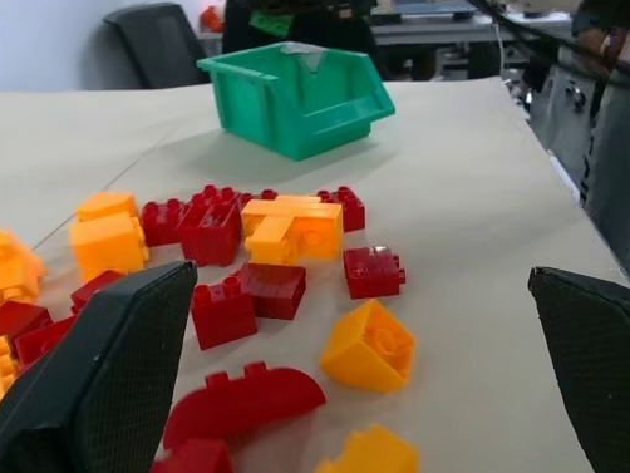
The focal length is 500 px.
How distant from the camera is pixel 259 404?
0.649ft

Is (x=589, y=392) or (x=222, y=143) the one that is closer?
(x=589, y=392)

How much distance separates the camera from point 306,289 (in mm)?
298

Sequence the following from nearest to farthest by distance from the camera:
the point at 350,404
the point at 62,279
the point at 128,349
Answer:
the point at 128,349
the point at 350,404
the point at 62,279

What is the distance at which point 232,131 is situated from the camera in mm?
567

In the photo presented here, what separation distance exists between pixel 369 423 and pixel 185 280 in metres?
0.142

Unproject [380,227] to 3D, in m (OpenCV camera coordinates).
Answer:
(0.048, -0.006, 0.362)

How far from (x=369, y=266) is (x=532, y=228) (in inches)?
5.47

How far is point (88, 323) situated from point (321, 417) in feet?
0.535

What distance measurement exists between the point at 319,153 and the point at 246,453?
35.5 centimetres

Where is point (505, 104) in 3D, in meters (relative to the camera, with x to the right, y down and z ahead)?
(0.248, -0.172, 0.642)

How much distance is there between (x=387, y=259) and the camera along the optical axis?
0.295 metres

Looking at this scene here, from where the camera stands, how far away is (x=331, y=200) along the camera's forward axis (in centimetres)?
34.6

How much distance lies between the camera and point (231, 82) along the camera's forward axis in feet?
1.709

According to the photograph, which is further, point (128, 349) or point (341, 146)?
point (341, 146)

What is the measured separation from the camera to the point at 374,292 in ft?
0.941

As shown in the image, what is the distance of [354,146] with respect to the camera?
52.2cm

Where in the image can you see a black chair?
(158, 42)
